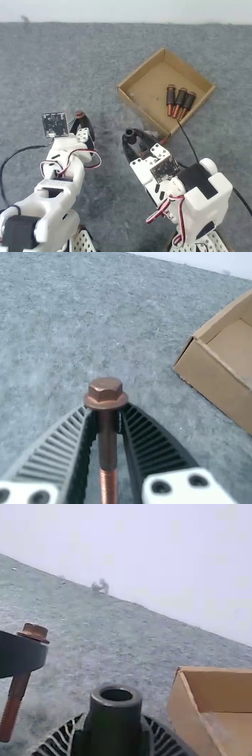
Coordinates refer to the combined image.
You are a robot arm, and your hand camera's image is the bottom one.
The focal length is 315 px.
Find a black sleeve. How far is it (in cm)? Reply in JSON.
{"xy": [112, 752], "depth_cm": 11.2}
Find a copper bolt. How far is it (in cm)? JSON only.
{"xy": [12, 700], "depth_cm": 17.6}
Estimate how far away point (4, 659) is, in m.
0.157
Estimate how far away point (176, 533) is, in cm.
41.4
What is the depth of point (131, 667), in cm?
30.8
